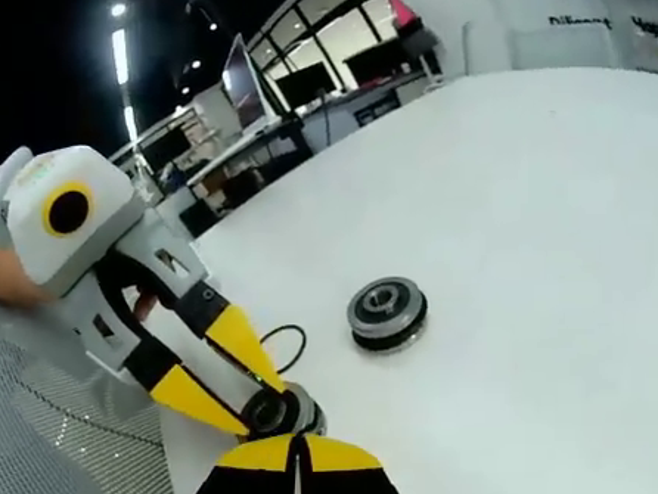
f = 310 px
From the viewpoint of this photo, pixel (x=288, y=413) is 12 centimeters away.
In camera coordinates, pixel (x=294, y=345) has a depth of 19 centimeters.
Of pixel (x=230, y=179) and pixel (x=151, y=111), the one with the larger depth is pixel (x=151, y=111).
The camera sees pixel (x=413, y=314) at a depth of 15 centimeters.
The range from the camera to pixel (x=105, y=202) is 11 centimeters.
